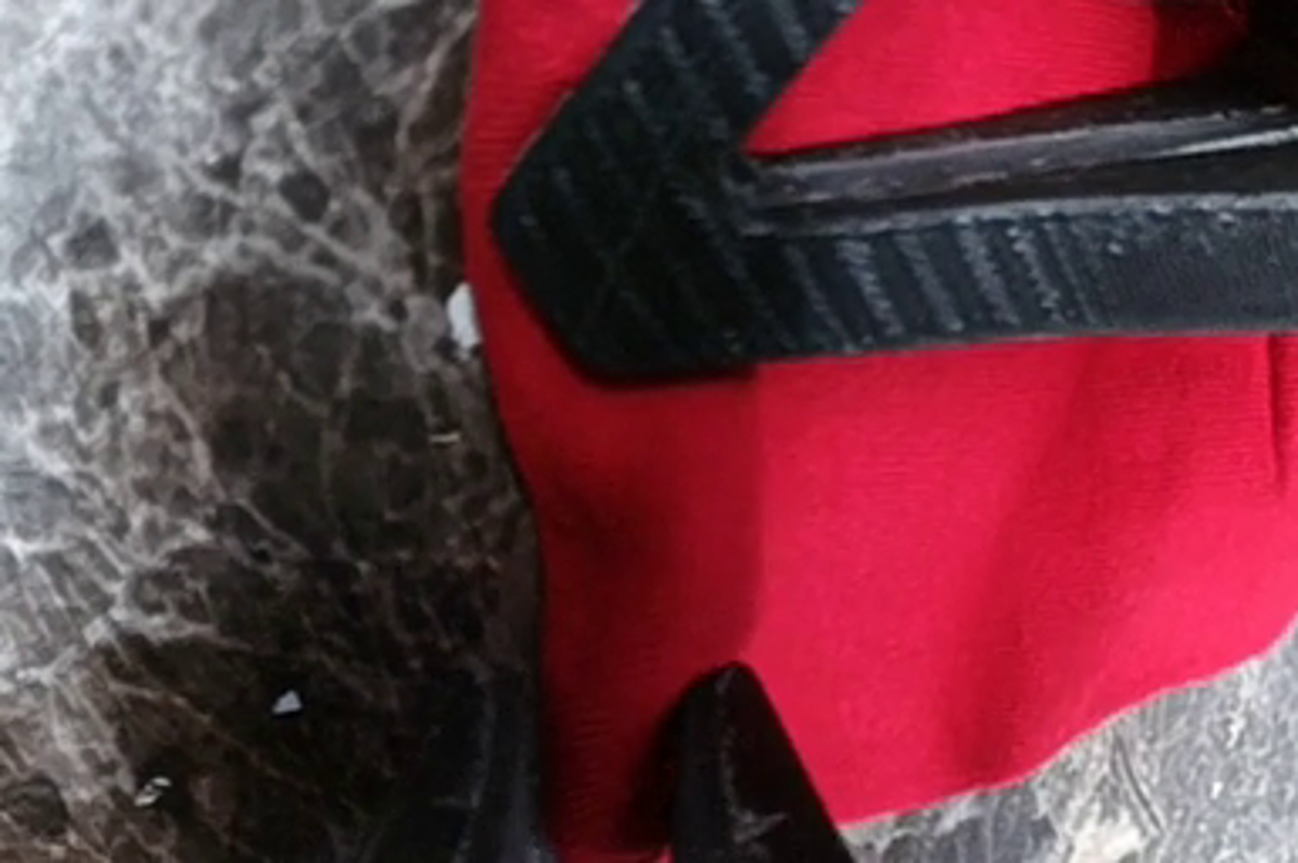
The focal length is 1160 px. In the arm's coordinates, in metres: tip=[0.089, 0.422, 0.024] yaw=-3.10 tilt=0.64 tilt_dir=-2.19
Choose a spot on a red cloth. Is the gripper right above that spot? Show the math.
Red cloth: at (962, 554)
Where the gripper would land: (560, 683)
Gap right in the image ≈ 0.039 m
Gap up in the image ≈ 0.004 m
Image right, in the arm's axes = (cos(yaw), sin(yaw)) = (cos(-3.10), sin(-3.10)) = (-0.999, -0.042)
Image up, in the arm's axes = (-sin(yaw), cos(yaw)) = (0.042, -0.999)
Move = gap right * image right + gap up * image up = 0.039 * (-0.999, -0.042) + 0.004 * (0.042, -0.999) = (-0.039, -0.006) m
New position = tip + move = (0.089, 0.422) + (-0.039, -0.006) = (0.050, 0.416) m
Distance to move = sqrt((-0.039)^2 + (-0.006)^2) = 0.039 m
Lined up (within 0.02 m)? 0.039 >= 0.02, so no
